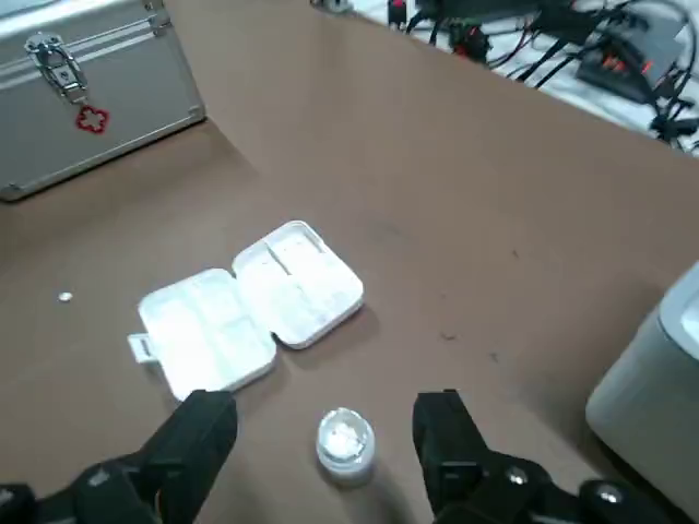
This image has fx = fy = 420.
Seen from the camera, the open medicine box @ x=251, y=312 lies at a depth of 32.8 cm.
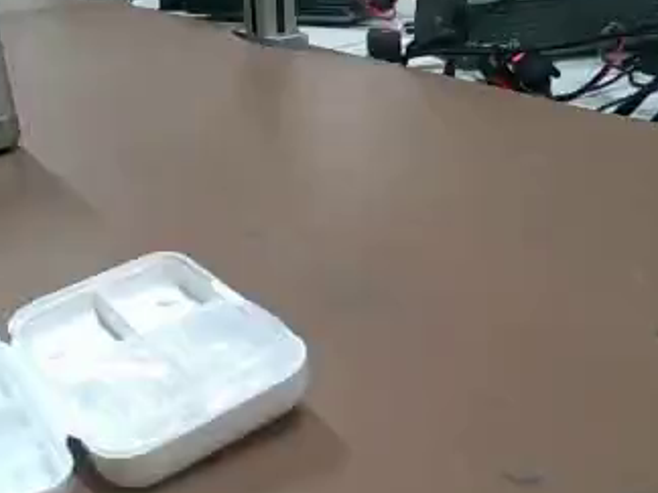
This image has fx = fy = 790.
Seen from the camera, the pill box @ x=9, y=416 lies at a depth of 23.1 cm.
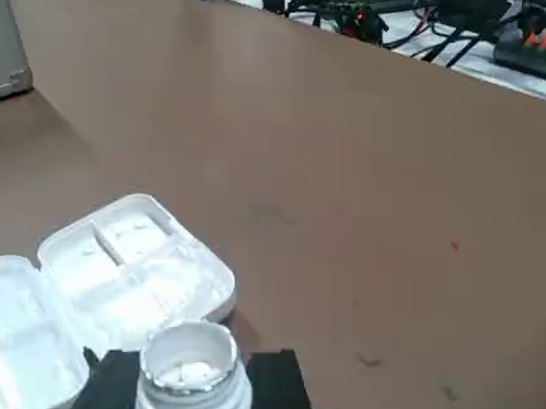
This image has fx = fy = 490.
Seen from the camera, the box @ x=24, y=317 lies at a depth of 22.9 cm.
